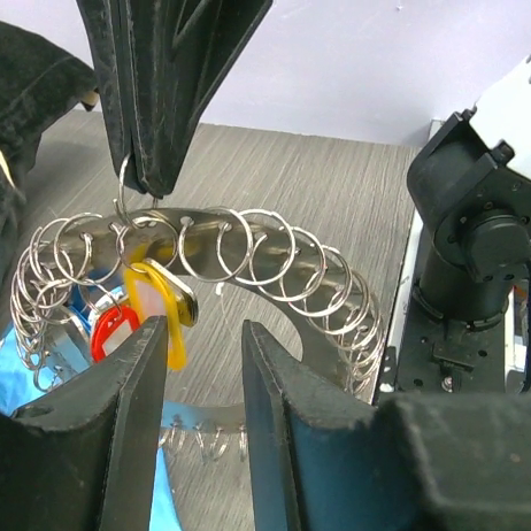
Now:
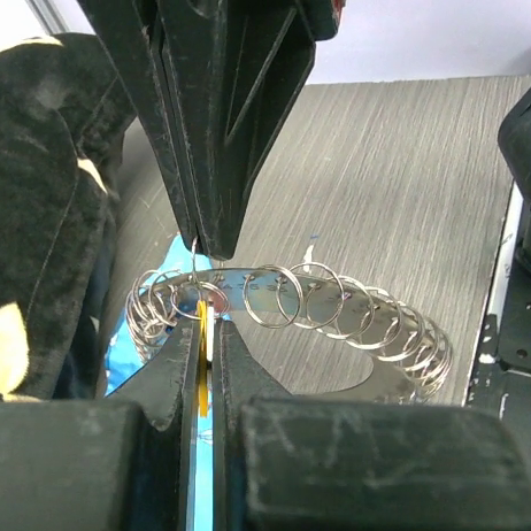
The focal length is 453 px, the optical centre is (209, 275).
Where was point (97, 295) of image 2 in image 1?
out of view
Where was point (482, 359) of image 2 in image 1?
[382, 388]
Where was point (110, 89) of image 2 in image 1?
[33, 85]
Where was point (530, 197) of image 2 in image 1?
[433, 229]
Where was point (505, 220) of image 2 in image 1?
[402, 264]
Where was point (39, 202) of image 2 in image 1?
out of view
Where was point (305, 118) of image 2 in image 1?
[226, 155]
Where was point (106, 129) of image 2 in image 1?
[22, 124]
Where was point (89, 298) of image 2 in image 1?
out of view
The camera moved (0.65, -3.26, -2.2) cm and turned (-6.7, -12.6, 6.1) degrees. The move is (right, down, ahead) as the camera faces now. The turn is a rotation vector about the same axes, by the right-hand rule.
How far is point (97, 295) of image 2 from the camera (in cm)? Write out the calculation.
Match in image 1: out of view, so can't triangulate
Depth ≈ 43.2 cm
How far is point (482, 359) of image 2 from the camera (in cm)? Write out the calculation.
Match in image 1: (382, 388)
Lens distortion: small
With the camera's turn undone = (382, 388) rotated by (6.7, 12.6, -6.1) degrees = (513, 317)
Disparity in y = 317 − 359 = -42 px
Pixels from centre = 317 − 275 = 42 px
Depth = (focal length × move down − pixels from centre × move ahead) ÷ disparity = (453 × (-3.26) − 42 × (-2.2)) ÷ (-42) = (-1476.78 − (-92.4)) ÷ (-42) = -1384.38 ÷ (-42) = 33.0 cm
